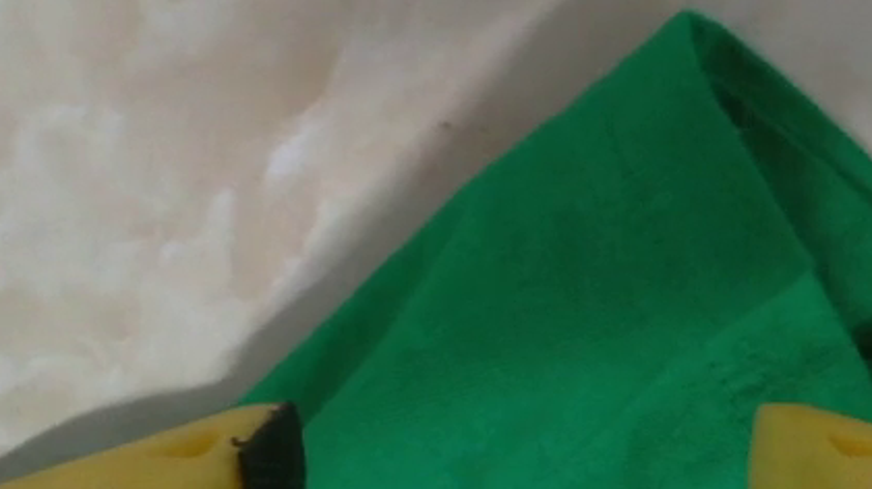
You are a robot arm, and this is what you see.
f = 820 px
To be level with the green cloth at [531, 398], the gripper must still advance four centimetres.
